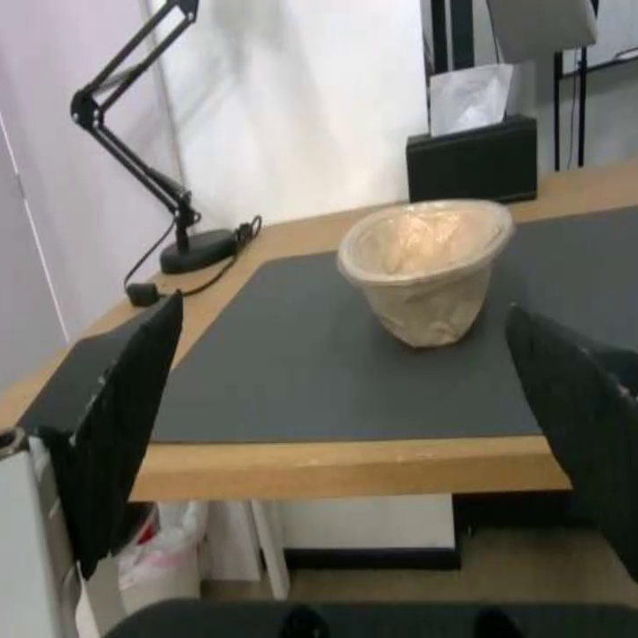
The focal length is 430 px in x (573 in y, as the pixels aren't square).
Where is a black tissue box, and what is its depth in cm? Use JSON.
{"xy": [487, 162], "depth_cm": 67.5}
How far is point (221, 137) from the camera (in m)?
0.915
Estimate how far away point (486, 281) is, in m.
0.356
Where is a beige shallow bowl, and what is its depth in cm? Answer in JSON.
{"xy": [411, 293], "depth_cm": 31.4}
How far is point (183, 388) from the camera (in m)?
0.420
